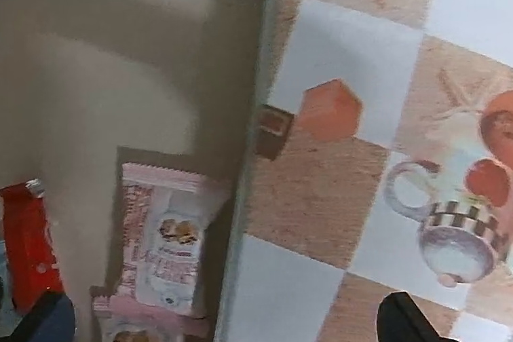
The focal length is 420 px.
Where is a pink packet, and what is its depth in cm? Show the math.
Pixel: (169, 208)
Edge pixels: (152, 306), (176, 171)
Apparent size = sqrt((176 - 152)**2 + (306 - 171)**2) = 137 px
Real size ~ 7.0 cm
Depth = focal length * real size / apparent size = 420 * 7.0 / 137 = 21.5 cm
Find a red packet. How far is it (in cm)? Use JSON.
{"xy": [34, 267], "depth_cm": 22.3}
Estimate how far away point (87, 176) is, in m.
0.236
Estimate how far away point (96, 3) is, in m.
0.236
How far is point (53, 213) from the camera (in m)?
0.242
